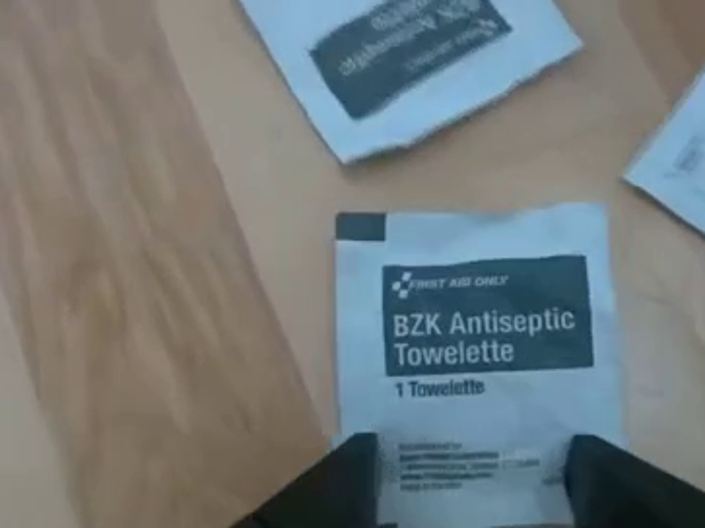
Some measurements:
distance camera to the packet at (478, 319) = 11.0 cm.
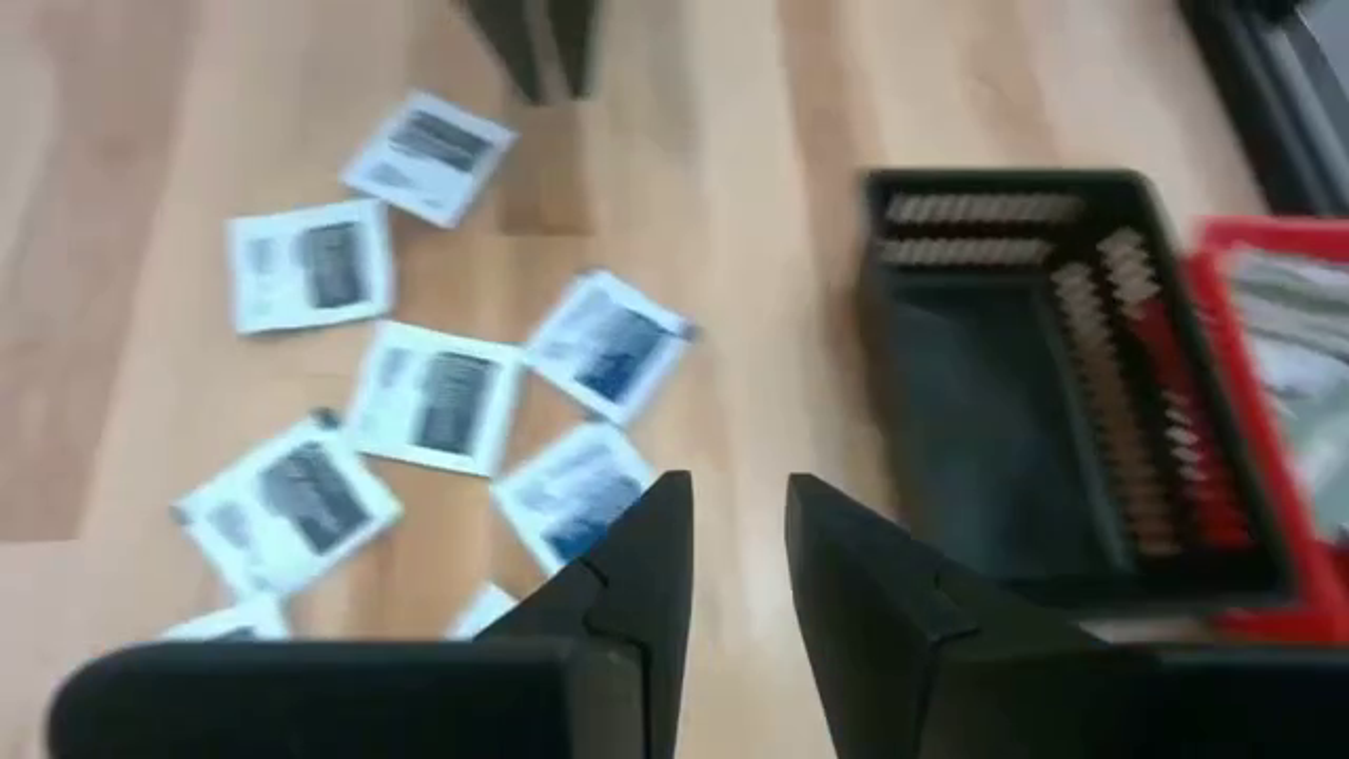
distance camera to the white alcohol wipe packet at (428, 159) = 28.6 cm.
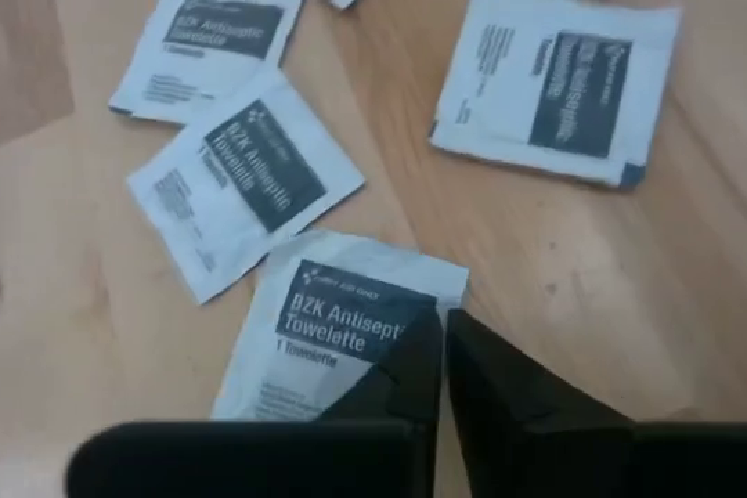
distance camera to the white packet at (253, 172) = 12.6 cm.
